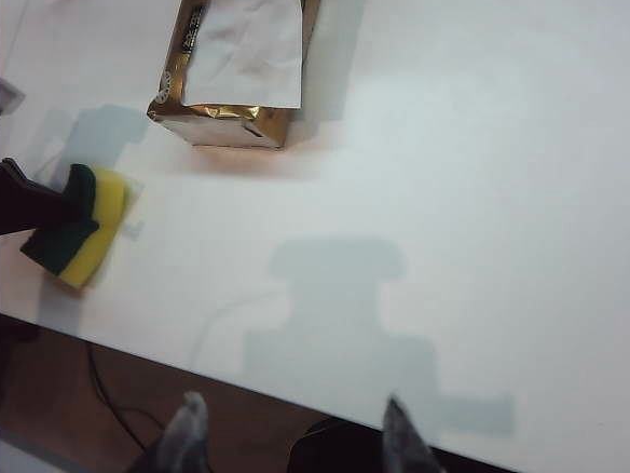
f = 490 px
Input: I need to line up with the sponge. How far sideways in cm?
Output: left 23.9
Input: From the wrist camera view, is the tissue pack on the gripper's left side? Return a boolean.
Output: True
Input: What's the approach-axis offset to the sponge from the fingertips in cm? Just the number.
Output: 28.8
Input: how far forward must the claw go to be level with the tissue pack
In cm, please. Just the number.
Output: 28.3
